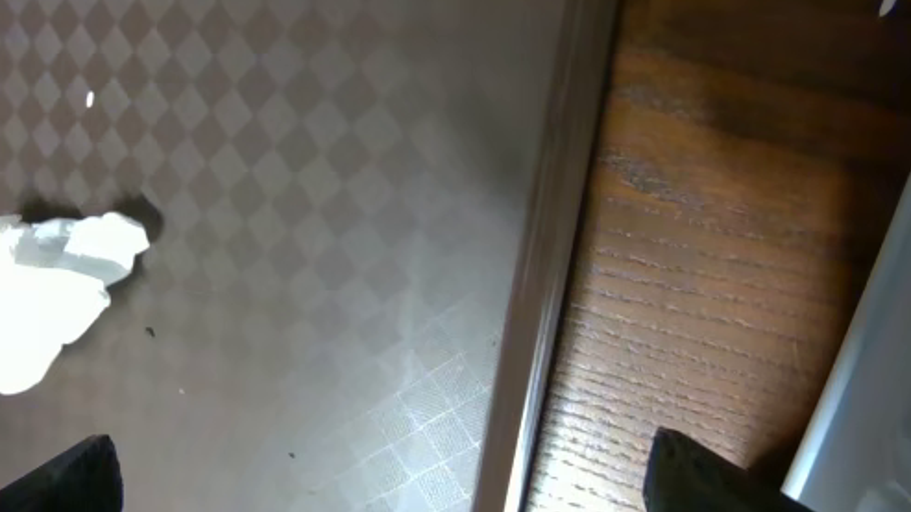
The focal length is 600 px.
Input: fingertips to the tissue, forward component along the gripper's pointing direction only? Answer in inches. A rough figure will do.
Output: 5 inches
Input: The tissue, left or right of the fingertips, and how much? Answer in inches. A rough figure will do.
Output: left 5 inches
